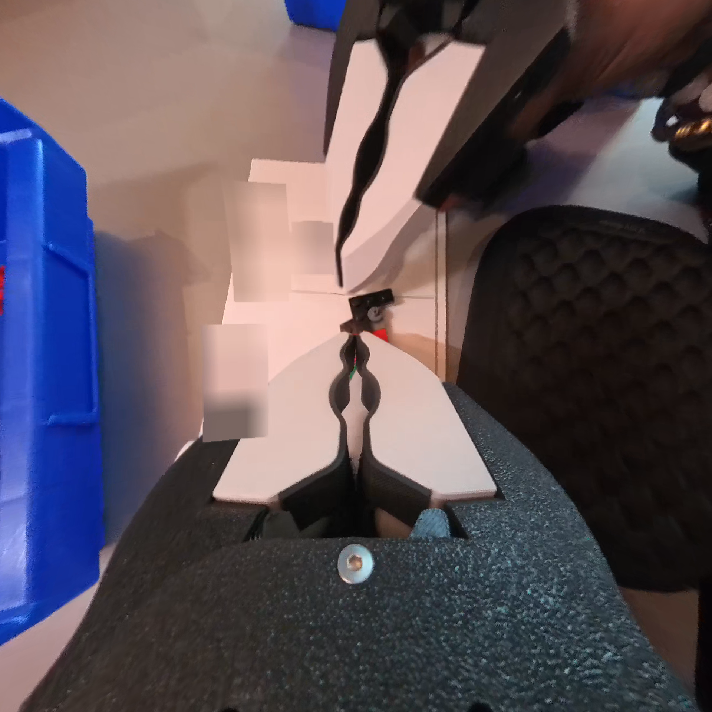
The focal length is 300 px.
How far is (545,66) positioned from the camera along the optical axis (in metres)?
0.080

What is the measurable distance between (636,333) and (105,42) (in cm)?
41.3

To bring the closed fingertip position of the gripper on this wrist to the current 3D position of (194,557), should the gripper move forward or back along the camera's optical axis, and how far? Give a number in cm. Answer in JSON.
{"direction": "back", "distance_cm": 9.0}

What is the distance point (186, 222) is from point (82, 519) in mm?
166

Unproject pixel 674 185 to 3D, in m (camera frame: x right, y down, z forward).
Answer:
(0.199, -0.106, 0.186)

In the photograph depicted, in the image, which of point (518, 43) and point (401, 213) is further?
point (401, 213)

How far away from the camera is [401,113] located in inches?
4.13

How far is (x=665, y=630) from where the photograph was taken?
13.0 cm

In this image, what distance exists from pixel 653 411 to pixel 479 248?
0.383ft

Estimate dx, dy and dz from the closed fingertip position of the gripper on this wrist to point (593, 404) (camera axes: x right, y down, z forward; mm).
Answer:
(110, 31, -7)

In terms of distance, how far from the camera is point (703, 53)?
107 millimetres

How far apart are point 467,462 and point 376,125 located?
0.408ft

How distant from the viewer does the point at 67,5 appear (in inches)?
9.54

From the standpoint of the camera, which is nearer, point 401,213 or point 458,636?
point 458,636

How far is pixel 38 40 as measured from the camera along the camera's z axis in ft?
0.765

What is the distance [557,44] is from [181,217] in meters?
0.199

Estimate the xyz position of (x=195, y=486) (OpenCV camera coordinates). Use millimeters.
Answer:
(-36, 29, 66)

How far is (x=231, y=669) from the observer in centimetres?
4.0

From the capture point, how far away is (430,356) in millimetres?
163

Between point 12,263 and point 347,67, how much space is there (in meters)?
0.160

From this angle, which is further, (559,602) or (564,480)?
(564,480)

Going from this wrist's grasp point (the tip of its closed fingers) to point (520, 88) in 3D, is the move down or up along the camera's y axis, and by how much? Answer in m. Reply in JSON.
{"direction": "up", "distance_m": 0.065}

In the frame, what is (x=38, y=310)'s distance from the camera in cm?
12.0

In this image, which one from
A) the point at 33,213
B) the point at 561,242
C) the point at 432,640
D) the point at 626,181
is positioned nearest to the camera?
the point at 432,640

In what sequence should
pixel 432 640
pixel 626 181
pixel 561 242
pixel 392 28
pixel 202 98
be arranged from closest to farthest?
pixel 432 640 → pixel 392 28 → pixel 561 242 → pixel 626 181 → pixel 202 98

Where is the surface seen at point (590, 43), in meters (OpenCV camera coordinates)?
(0.076, -0.101, 0.097)

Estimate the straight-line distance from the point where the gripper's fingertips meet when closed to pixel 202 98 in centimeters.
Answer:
22.0
